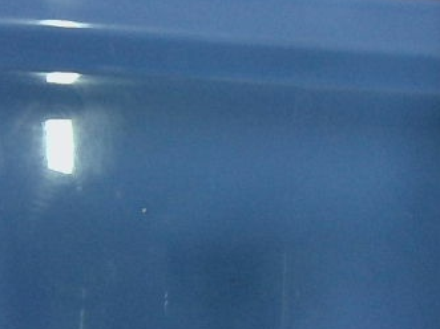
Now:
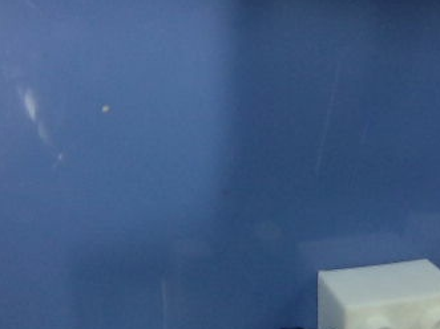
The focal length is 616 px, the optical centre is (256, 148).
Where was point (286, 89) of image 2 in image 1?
[268, 205]
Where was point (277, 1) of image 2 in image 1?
[260, 139]
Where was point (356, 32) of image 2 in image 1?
[325, 163]
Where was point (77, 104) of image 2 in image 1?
[112, 210]
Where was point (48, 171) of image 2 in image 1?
[89, 257]
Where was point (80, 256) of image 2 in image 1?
[109, 322]
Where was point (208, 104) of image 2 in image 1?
[206, 214]
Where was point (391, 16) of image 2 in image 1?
[354, 151]
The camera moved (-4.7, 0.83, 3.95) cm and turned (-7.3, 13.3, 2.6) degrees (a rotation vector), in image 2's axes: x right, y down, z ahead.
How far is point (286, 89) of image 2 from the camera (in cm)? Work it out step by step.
Same point in image 1: (268, 205)
Lens distortion: small
Corrected for the turn = (268, 205) rotated by (7.3, -13.3, -2.6) degrees = (124, 129)
Shift in x = 124 - 286 = -162 px
Pixels from centre = 124 - 256 = -132 px
Depth = (focal length · move right - pixels from centre · move ahead) / shift = (616 · (-4.7) - (-132) · 3.95) / (-162) = (-2895.2 - (-521.4)) / (-162) = -2373.8 / (-162) = 14.7 cm
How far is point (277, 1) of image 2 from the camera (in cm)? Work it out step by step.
Same point in image 1: (260, 139)
Lens distortion: small
Corrected for the turn = (260, 139) rotated by (7.3, -13.3, -2.6) degrees = (111, 61)
Shift in x = 111 - 277 = -166 px
Pixels from centre = 111 - 256 = -145 px
Depth = (focal length · move right - pixels from centre · move ahead) / shift = (616 · (-4.7) - (-145) · 3.95) / (-166) = (-2895.2 - (-572.75)) / (-166) = -2322.45 / (-166) = 14.0 cm
